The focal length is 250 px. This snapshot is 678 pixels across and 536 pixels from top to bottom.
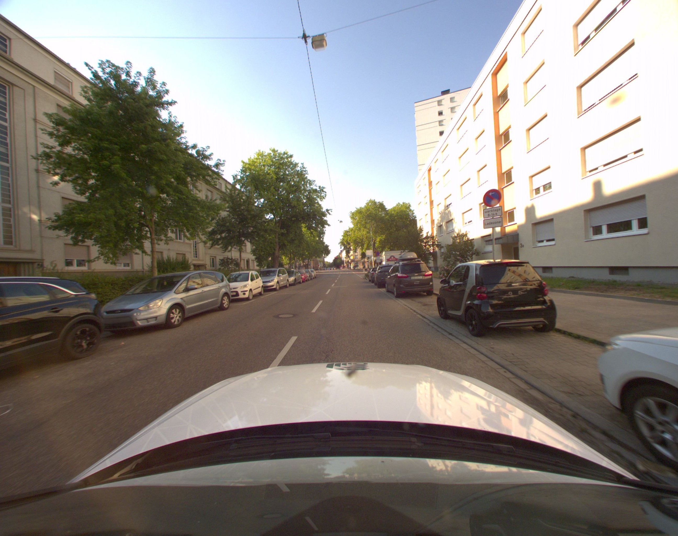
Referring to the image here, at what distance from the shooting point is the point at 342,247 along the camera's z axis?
249 feet

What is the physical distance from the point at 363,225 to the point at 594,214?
52477 mm

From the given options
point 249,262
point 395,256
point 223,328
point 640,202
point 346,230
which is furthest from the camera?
point 346,230

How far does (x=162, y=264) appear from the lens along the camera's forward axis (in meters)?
20.4

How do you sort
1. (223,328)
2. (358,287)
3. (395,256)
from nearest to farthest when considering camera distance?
(223,328) → (358,287) → (395,256)

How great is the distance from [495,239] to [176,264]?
24.1 m

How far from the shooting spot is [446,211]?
2975cm

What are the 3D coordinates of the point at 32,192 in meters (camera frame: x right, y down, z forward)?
(-18.46, -4.32, 15.02)

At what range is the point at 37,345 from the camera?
4098mm

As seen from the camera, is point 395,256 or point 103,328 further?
point 395,256

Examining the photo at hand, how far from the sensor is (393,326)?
639 cm

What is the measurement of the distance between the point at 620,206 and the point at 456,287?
388 inches

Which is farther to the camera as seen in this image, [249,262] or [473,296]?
[249,262]

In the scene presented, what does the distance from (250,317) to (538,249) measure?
51.7 feet

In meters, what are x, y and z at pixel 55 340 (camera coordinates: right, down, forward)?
(-4.97, 1.27, 4.37)

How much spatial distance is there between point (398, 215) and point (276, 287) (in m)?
57.3

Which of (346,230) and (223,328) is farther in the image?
(346,230)

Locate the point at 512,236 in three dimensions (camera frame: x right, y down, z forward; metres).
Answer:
(10.79, -1.92, 16.24)

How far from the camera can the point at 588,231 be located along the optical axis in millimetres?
11465

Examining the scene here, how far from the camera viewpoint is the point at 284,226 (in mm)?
35763

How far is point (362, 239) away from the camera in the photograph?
63.0 meters

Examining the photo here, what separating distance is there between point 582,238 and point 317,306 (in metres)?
12.4

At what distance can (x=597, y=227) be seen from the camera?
37.7 ft
